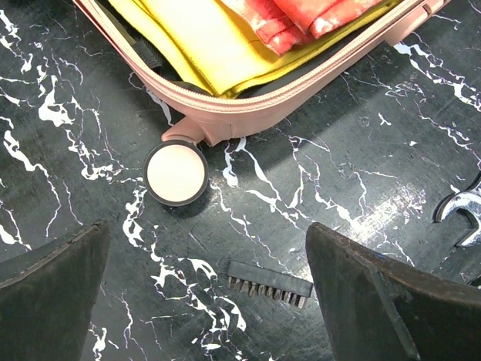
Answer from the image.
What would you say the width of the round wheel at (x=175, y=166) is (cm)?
Something like 5.1 cm.

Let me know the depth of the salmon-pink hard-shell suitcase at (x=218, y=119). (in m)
0.228 m from the camera.

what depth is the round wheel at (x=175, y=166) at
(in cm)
I'd say 26.9 cm.

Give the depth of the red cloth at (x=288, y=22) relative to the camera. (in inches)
About 10.8 in.

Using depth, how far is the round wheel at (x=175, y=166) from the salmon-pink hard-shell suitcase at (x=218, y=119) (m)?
~0.060 m

